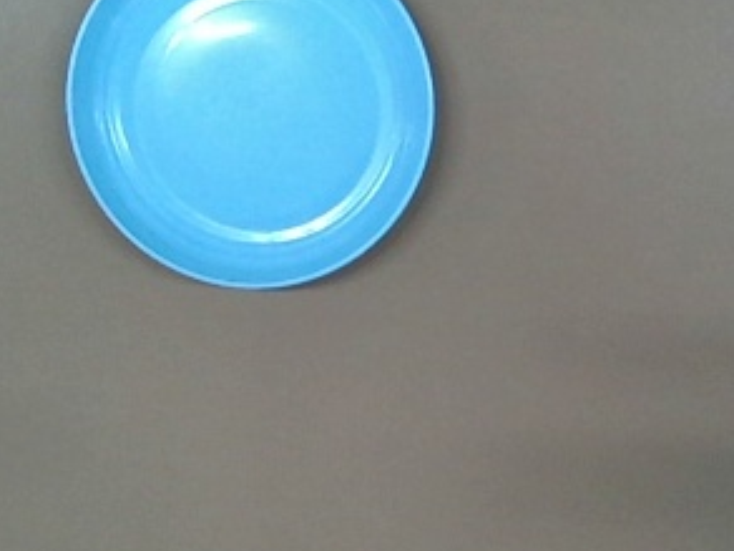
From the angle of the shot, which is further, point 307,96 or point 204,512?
point 204,512

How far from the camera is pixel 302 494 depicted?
1.954 ft

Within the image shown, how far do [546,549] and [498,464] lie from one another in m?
0.064

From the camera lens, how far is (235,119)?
55.1cm

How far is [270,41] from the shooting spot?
0.543m

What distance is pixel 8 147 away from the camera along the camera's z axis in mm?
565

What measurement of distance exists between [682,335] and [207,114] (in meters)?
0.304

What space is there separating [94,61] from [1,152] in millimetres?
80

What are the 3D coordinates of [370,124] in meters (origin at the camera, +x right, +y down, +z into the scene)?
(0.003, -0.085, 0.548)

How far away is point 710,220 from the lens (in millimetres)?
555

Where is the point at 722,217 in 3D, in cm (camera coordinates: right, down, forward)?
(20.7, -3.4, 55.4)

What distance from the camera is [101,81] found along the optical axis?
0.543 metres

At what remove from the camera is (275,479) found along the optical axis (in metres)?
0.595

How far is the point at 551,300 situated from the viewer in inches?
22.34

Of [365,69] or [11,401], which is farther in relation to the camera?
[11,401]

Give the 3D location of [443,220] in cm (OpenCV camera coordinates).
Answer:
(4.5, -3.2, 56.2)

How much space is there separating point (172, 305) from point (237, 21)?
167mm

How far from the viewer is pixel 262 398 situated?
0.586 m

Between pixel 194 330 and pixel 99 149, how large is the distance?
117mm

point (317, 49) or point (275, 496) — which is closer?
point (317, 49)

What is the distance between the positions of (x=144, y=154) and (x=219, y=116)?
0.156 ft
